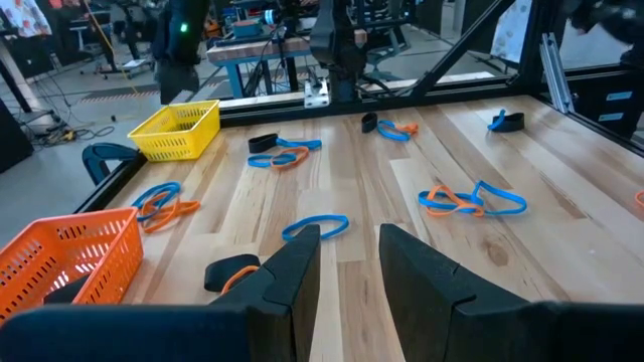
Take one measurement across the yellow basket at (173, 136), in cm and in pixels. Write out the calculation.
Physical span ≈ 15.4 cm
Opposite edges: (129, 136), (218, 128)
Span in the image = √((218 - 129)² + (136 - 128)²) = 89 px
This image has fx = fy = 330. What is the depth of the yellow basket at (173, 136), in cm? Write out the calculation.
Distance = focal length × physical span / span in the image = 330 × 15.4 / 89 = 57.1 cm
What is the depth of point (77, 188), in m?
2.357
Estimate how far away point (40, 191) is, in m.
2.388
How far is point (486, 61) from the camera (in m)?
3.275
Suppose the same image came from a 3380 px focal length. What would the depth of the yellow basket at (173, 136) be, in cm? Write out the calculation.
Distance = focal length × physical span / span in the image = 3380 × 15.4 / 89 = 584.9 cm
